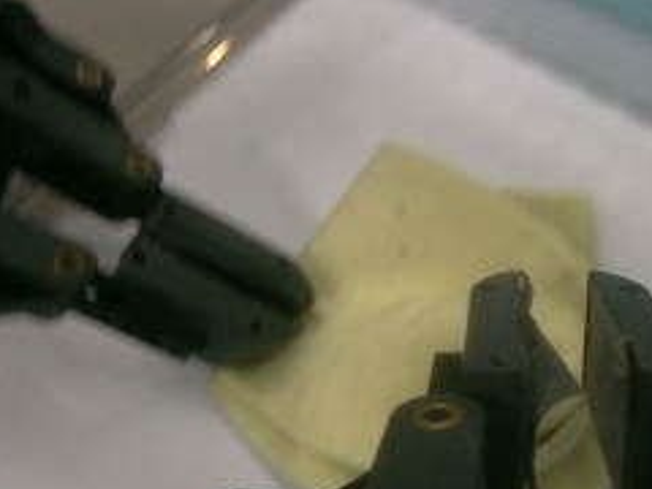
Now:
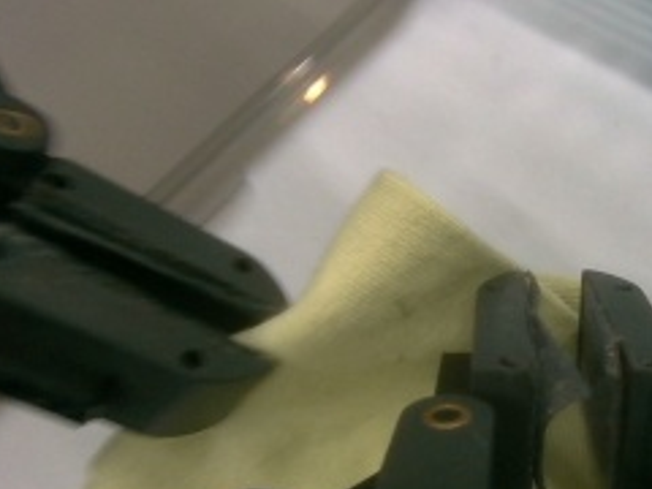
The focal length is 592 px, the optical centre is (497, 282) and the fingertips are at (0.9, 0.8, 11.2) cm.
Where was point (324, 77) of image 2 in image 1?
[226, 42]
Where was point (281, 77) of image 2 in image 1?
[192, 40]
